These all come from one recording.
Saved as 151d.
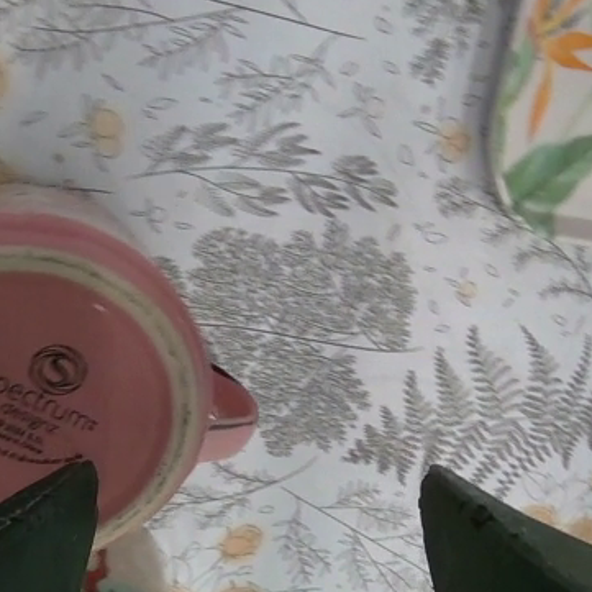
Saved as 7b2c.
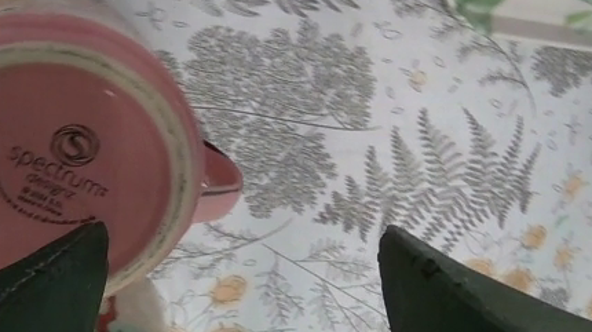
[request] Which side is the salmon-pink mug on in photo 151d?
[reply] left
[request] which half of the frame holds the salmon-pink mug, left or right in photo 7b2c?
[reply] left
